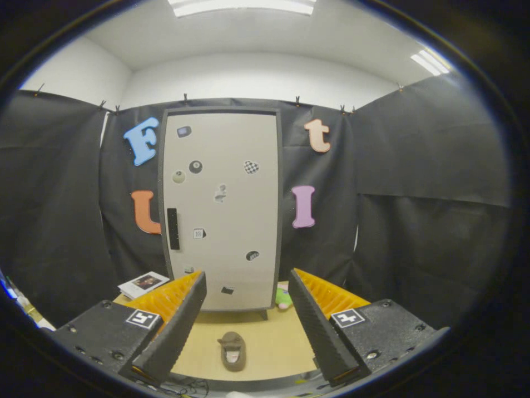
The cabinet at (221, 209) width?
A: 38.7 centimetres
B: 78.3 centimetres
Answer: A
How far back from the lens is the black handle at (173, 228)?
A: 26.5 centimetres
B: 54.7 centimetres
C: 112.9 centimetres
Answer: B
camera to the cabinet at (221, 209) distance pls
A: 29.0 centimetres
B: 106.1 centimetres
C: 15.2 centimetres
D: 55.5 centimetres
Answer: D
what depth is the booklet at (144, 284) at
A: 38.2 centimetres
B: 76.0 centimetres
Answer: B
